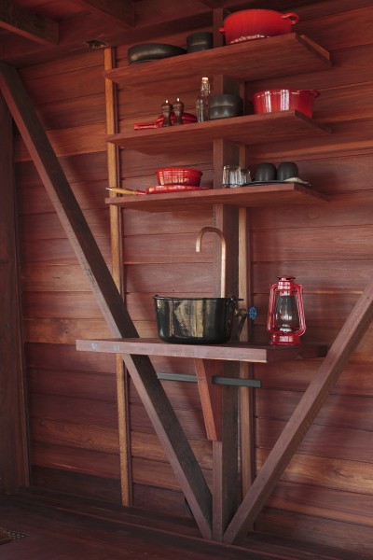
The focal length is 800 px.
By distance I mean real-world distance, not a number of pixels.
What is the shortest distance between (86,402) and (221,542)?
1093mm

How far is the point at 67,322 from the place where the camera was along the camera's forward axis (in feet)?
13.2

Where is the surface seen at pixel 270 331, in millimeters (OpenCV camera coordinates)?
(325, 199, 3074)

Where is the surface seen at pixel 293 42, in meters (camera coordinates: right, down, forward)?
(0.38, -0.84, 2.84)

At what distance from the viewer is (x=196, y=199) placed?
3143 mm

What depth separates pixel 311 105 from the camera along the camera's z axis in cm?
306

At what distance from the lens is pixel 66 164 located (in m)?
3.99

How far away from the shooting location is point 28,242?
165 inches

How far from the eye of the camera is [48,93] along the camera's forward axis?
4043mm

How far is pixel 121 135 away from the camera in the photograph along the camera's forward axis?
10.6 feet

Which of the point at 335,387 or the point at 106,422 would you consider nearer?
the point at 335,387

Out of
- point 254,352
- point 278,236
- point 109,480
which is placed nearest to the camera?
point 254,352

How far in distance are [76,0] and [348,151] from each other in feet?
4.05

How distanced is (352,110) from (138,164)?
107 centimetres

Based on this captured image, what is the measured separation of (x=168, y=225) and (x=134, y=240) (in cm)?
20

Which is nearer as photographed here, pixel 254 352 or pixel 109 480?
pixel 254 352

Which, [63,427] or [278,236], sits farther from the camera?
[63,427]

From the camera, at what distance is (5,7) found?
346 cm

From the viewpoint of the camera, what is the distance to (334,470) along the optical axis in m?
3.20

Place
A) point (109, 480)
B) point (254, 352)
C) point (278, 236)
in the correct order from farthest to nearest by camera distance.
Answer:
point (109, 480), point (278, 236), point (254, 352)

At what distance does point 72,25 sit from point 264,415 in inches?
78.0

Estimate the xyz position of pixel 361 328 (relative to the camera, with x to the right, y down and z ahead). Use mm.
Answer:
(638, 175, 2912)

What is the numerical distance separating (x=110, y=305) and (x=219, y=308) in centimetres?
76
